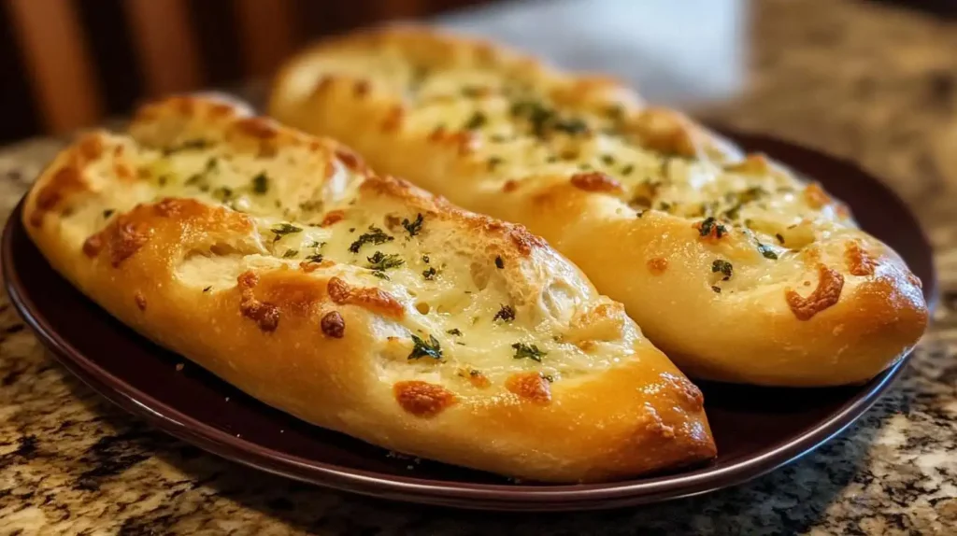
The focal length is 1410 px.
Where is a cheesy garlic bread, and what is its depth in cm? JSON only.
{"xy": [623, 204], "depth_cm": 38.5}
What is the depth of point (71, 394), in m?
0.37
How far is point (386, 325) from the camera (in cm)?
33.0
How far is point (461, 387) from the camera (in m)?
0.32
